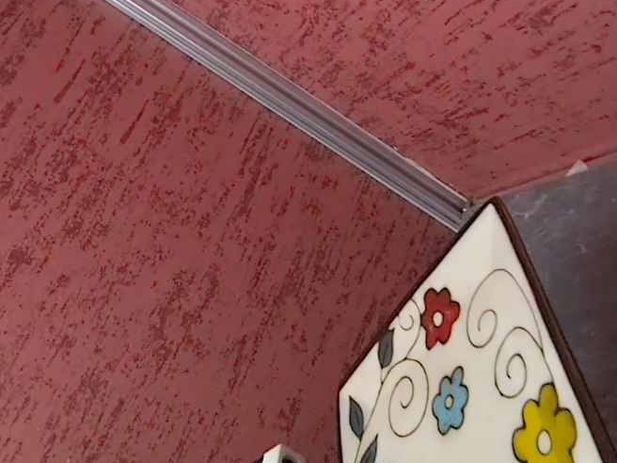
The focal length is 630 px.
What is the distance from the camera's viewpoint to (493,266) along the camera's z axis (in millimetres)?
383

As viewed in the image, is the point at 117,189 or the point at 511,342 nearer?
the point at 511,342

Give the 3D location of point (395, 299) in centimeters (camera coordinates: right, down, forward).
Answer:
(12.0, 8.6, 88.4)

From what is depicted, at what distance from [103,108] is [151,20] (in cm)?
12.4

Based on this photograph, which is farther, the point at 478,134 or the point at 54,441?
the point at 478,134

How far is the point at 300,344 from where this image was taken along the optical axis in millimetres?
820

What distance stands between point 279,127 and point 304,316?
9.38 inches

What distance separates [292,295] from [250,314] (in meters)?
0.06

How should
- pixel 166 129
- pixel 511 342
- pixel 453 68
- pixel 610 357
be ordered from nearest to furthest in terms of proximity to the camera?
1. pixel 511 342
2. pixel 610 357
3. pixel 453 68
4. pixel 166 129

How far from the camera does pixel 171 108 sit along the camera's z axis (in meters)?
0.80

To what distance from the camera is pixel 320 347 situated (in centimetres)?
82.9

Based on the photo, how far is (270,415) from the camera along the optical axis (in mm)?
792

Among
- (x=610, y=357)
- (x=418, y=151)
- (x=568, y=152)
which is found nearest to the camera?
(x=610, y=357)

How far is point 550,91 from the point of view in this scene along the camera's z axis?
638 mm

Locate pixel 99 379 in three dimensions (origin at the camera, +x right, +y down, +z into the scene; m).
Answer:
(-0.235, 0.154, 0.722)

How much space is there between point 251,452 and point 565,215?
44.3cm

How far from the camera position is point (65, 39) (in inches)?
30.02

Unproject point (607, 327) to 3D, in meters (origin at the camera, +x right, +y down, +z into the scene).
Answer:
(0.259, 0.077, 0.556)

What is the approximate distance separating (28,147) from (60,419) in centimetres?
28.8

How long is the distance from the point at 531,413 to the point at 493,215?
12.2 centimetres

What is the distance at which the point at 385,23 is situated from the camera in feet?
2.14

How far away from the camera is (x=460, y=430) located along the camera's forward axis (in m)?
0.37
